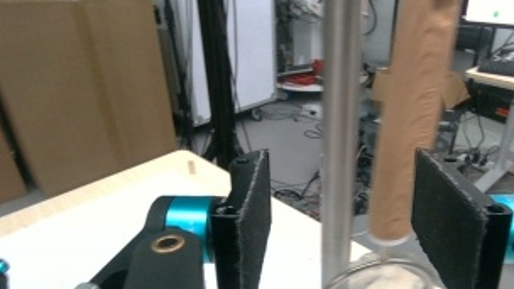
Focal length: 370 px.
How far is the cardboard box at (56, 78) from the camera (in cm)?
165.5
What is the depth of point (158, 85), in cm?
202.3
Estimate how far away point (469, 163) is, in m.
2.079
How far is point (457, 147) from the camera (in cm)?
226.6
